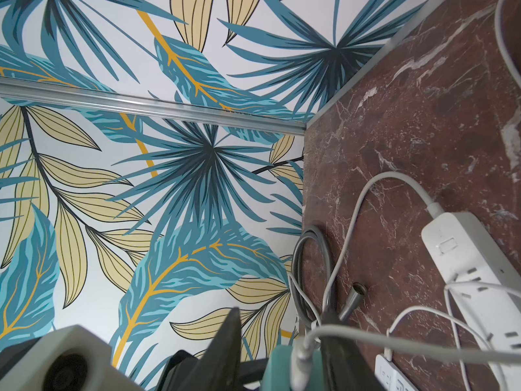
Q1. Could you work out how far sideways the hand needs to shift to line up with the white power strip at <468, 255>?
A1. 6.0 inches right

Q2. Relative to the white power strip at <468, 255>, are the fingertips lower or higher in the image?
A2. lower

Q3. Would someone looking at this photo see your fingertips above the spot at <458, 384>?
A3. yes

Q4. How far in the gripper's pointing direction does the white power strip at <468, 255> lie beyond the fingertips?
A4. approximately 3.0 inches

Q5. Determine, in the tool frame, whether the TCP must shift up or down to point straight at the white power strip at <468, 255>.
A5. down

